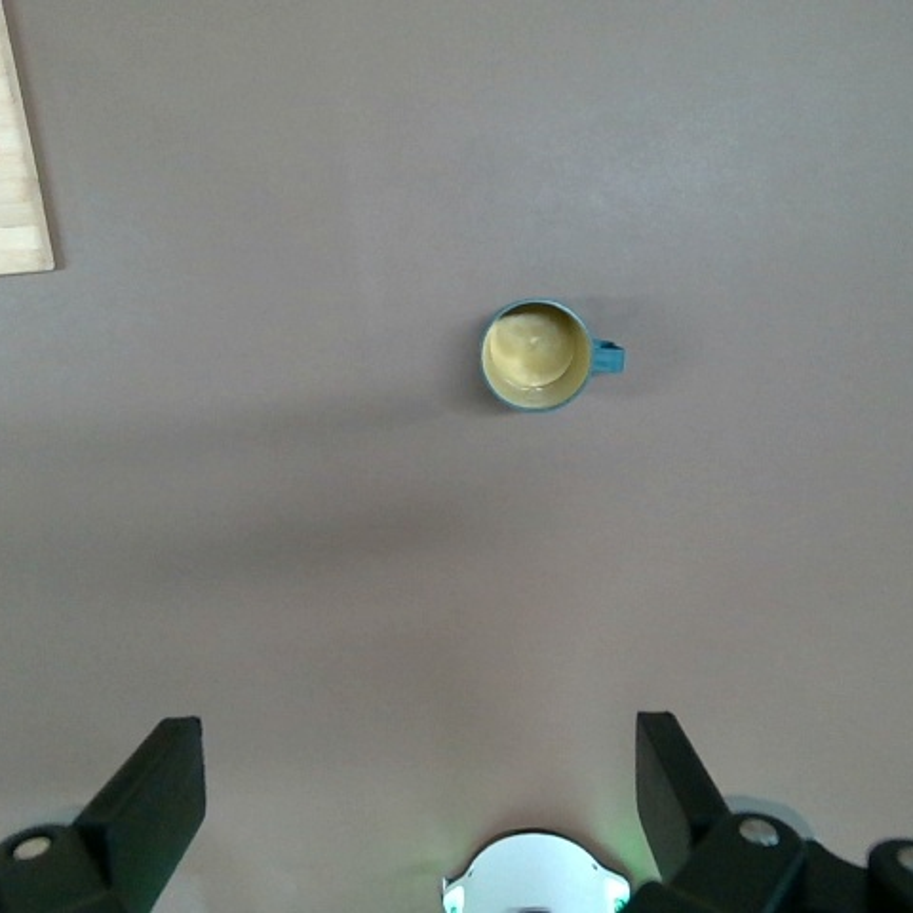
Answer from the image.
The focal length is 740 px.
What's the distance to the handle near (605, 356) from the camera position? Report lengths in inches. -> Around 23.4 in
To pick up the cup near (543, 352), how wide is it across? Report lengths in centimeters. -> Around 9.1 cm
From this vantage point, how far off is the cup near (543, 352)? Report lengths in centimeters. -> Around 61.2 cm
